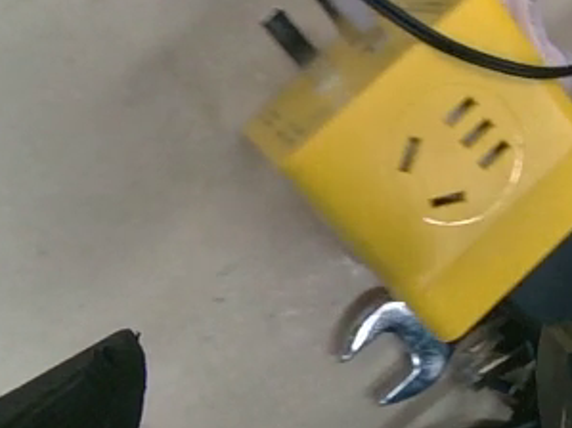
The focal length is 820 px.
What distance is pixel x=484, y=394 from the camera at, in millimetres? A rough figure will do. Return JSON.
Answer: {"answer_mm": 254}
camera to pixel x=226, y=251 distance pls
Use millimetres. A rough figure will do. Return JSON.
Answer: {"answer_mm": 228}
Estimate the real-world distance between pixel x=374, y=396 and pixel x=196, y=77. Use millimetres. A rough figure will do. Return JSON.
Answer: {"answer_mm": 107}
